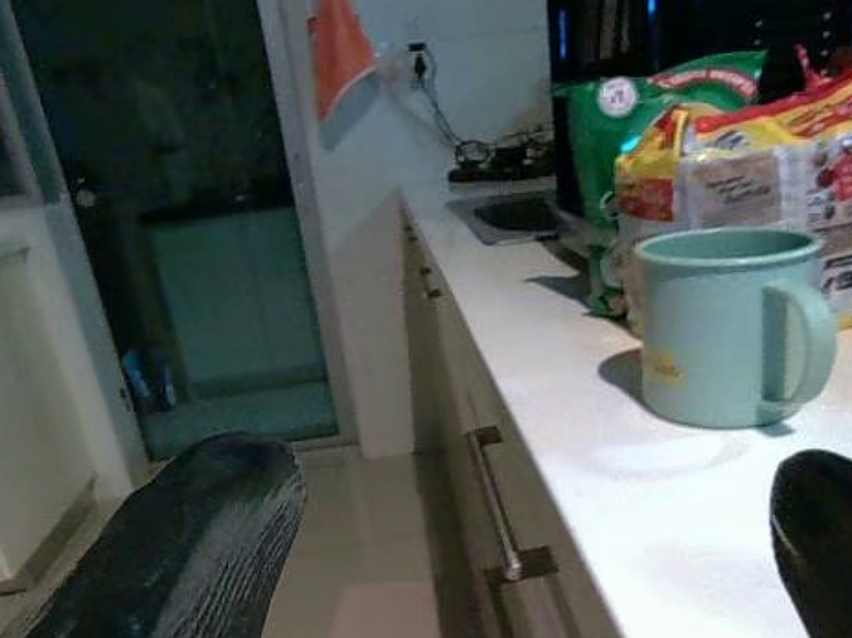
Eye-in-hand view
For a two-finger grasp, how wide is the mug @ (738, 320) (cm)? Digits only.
8.7

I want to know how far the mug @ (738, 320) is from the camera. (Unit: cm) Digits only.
32.3

